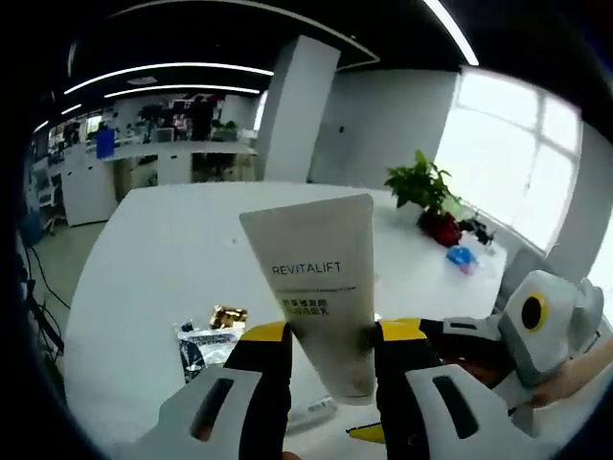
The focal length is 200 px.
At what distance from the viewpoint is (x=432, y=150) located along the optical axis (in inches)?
79.60

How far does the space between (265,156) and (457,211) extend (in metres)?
2.34

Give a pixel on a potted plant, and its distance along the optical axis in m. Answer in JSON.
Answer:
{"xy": [422, 183], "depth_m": 0.889}

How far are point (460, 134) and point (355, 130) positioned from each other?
1591 millimetres

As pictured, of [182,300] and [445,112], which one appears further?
[445,112]

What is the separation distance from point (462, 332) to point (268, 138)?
9.204 ft

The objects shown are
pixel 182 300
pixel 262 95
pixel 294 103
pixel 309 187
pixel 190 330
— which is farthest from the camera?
pixel 262 95

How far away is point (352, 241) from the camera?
0.263ft

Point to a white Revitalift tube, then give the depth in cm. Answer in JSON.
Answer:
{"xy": [316, 278], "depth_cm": 8.8}

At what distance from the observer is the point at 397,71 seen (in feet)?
6.73

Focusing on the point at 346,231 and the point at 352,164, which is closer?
the point at 346,231

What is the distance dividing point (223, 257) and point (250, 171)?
232.5 cm

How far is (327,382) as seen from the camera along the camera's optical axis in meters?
0.12

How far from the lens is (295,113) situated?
232.2 cm

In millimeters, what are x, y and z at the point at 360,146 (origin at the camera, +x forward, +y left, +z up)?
(2786, -510, 1341)

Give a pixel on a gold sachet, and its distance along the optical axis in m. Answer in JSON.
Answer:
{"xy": [228, 316], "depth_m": 0.313}

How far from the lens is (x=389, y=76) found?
2.17 metres

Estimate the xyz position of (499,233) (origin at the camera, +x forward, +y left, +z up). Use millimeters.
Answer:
(1488, -1739, 31)

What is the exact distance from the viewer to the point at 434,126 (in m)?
1.93

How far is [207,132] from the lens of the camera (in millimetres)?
3011
